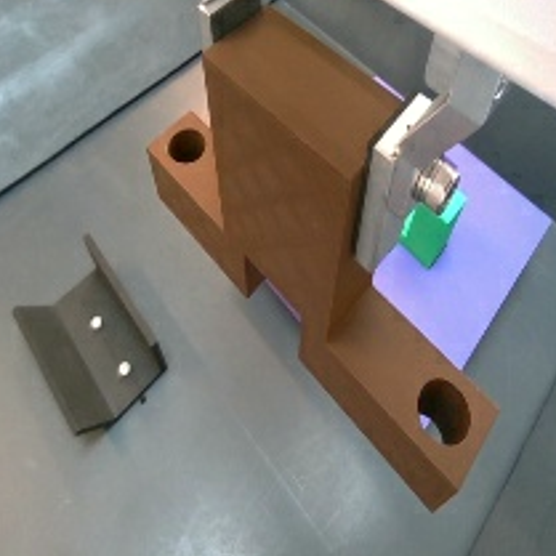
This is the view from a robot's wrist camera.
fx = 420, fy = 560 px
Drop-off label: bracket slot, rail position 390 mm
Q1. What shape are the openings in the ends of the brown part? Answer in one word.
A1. Round

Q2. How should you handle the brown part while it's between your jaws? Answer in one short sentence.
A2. Keep a firm, steady grip on both sides and lower it gently so its ends don't knock into anything.

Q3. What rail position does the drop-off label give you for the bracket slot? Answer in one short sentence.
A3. The label gives a rail position of 390 mm.

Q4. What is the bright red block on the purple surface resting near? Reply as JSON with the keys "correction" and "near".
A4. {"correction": "the block is green, not red", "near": "the gripper jaw with the metal bolt"}

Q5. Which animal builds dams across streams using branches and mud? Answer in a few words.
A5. The beaver

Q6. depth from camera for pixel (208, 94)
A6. Estimated at 13.6 centimeters.

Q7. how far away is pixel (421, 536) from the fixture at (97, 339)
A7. About 32.5 centimeters apart.

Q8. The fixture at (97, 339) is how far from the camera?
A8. Close to 40.9 centimeters.

